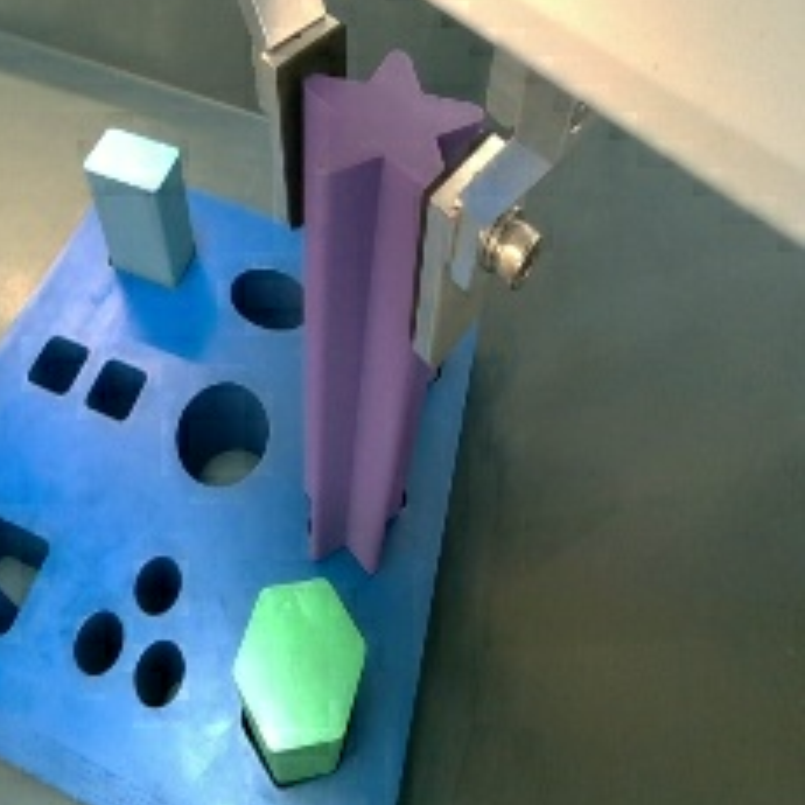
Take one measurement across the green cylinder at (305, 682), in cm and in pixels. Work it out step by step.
Actual size ≈ 3.7 cm
Edges: (236, 682), (358, 682)
Apparent size = 358 − 236 = 122 px
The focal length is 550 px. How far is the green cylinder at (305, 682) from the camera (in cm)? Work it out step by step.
Depth = focal length × actual size / apparent size = 550 × 3.7 / 122 = 16.7 cm
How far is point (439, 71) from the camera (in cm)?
39.5
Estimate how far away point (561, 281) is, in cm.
31.1
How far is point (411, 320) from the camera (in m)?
0.14
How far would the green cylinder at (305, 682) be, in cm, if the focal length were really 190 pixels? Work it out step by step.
Depth = focal length × actual size / apparent size = 190 × 3.7 / 122 = 5.8 cm
